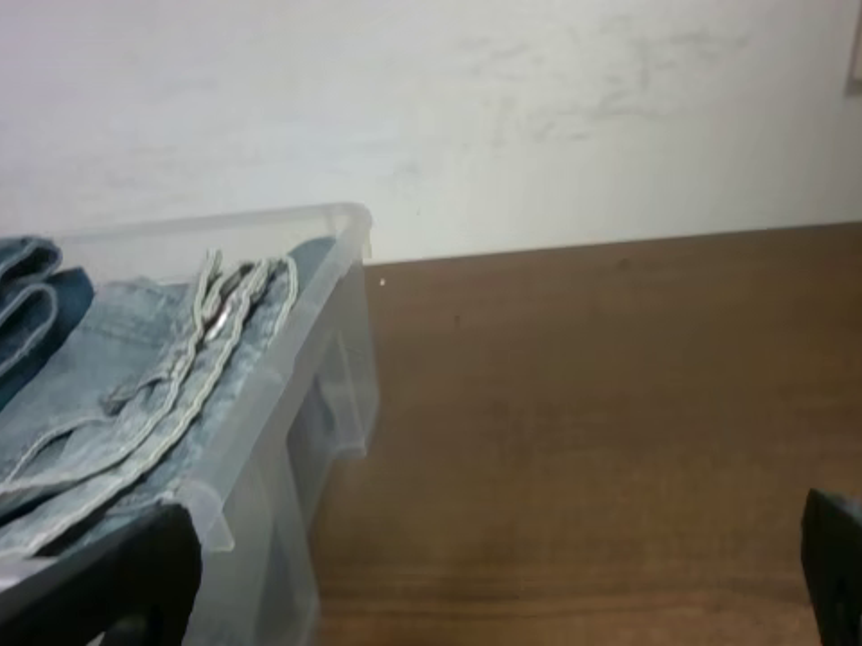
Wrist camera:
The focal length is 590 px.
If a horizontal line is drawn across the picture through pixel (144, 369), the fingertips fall below it.
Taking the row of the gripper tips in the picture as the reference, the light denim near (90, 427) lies above it.
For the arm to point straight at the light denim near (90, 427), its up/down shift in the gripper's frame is 8cm down.
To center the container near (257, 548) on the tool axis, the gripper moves 8cm left and 9cm down.
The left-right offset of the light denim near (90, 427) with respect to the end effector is 17cm left.
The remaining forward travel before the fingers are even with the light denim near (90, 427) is 14cm.
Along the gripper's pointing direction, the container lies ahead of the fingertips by 8cm.
